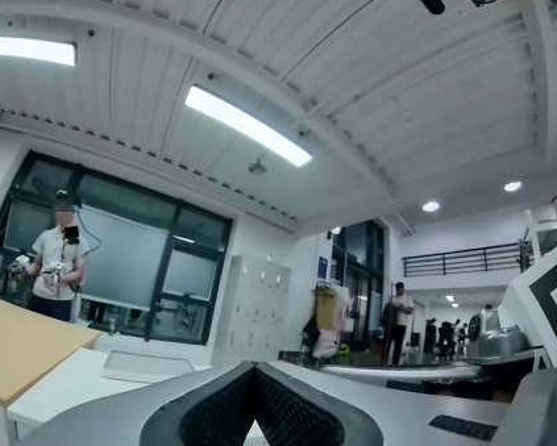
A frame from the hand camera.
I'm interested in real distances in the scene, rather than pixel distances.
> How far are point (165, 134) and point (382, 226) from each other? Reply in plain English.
The direct distance between point (165, 134) and point (382, 226) works out to 7119 mm.
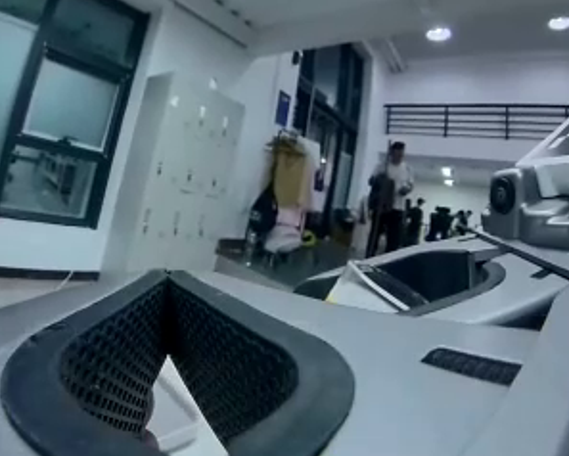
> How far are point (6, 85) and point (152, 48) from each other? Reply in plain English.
The direct distance between point (6, 85) and point (152, 48) works out to 1284 mm.
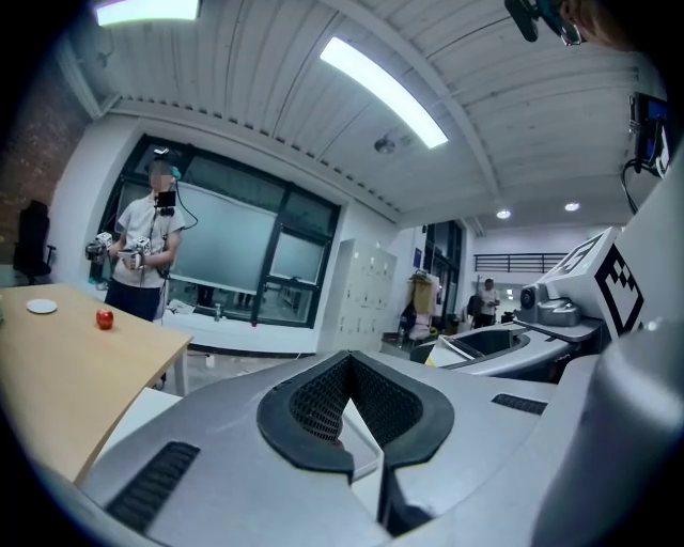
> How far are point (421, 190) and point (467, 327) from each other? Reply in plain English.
The direct distance between point (421, 190) and point (467, 327) works out to 4850 mm.
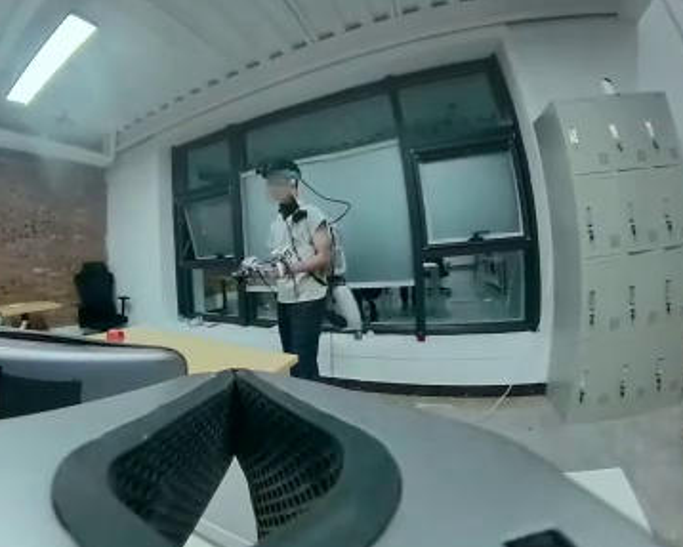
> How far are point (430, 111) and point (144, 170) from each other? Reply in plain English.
The direct distance between point (430, 111) and point (144, 170) works out to 3052 mm.
